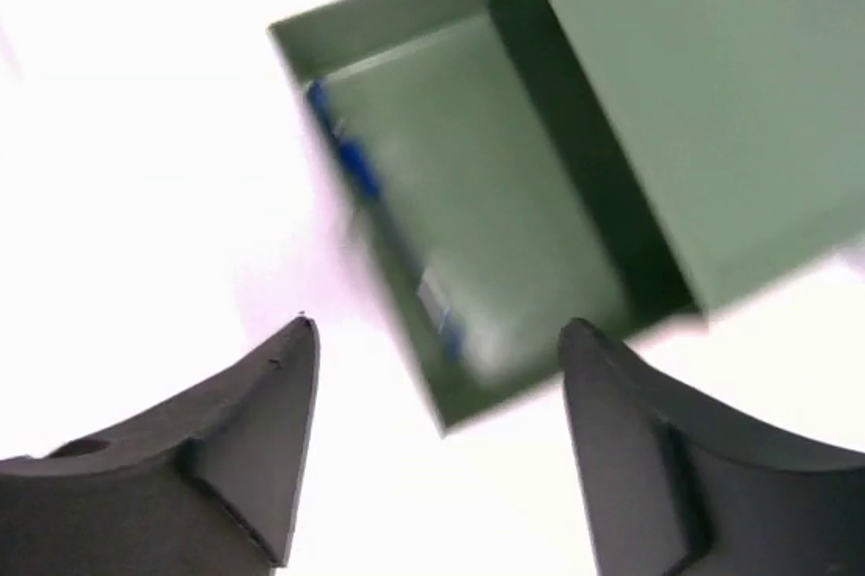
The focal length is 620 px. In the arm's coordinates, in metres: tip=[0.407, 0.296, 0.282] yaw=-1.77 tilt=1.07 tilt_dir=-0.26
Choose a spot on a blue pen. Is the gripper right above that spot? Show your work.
Blue pen: at (352, 155)
Spot straight below the gripper: (411, 350)
Error right in the image: about -0.029 m
Error up in the image: about 0.094 m
Image right, in the arm's axes = (cos(yaw), sin(yaw)) = (cos(-1.77), sin(-1.77)) = (-0.198, -0.980)
Image up, in the arm's axes = (-sin(yaw), cos(yaw)) = (0.980, -0.198)
Move = error right * image right + error up * image up = -0.029 * (-0.198, -0.980) + 0.094 * (0.980, -0.198) = (0.098, 0.010) m
Target = tip + move = (0.407, 0.296) + (0.098, 0.010) = (0.505, 0.306) m
Length of the move = sqrt(0.098^2 + 0.010^2) = 0.099 m
Lined up (within 0.02 m)? 0.099 >= 0.02, so no
